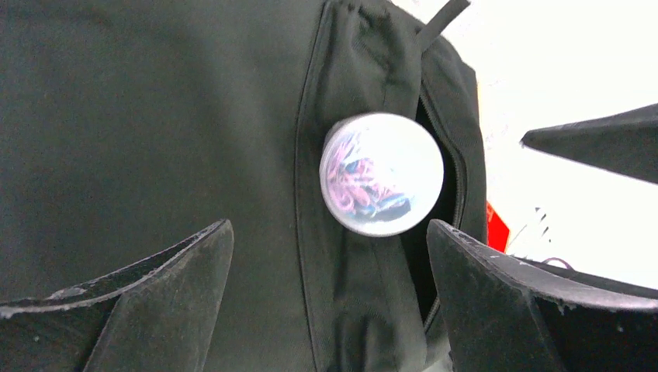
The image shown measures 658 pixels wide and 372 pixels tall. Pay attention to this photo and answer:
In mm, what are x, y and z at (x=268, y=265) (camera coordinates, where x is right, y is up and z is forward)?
(-35, -42, 179)

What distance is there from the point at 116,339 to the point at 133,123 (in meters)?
0.112

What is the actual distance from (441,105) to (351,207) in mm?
83

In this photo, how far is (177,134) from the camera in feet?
0.531

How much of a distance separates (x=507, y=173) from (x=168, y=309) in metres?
0.613

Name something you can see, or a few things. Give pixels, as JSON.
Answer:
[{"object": "clear jar", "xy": [382, 174]}]

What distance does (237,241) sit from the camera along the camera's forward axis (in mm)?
172

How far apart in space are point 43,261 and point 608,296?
6.92 inches

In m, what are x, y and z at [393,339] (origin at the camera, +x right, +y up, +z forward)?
(0.032, -0.082, 0.180)

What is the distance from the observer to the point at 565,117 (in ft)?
1.964

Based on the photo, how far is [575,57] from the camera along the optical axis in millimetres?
560

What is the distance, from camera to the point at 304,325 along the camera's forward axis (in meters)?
0.181

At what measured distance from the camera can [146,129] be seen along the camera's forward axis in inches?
6.06

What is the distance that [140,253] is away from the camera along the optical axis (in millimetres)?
145

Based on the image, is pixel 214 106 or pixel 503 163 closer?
pixel 214 106

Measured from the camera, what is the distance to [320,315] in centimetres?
18.9

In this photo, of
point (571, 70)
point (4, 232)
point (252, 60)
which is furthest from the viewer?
point (571, 70)

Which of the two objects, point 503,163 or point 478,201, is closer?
point 478,201
